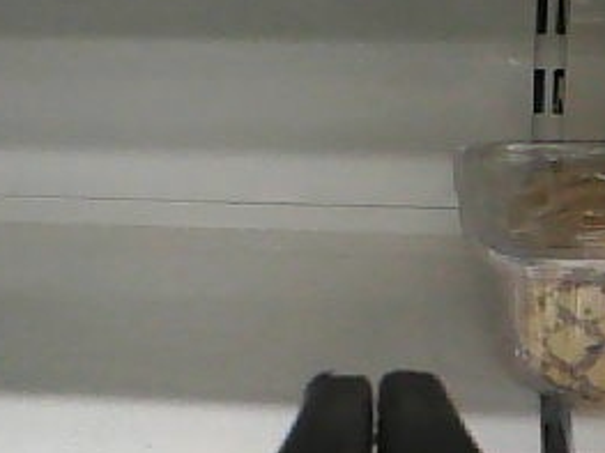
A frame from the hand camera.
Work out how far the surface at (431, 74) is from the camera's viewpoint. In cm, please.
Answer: ~67.4 centimetres.
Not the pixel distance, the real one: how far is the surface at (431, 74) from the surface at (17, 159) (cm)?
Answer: ~27.7 centimetres.
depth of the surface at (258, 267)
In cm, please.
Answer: ~68.6 centimetres.
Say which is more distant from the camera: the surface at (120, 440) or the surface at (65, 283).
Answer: The surface at (65, 283).
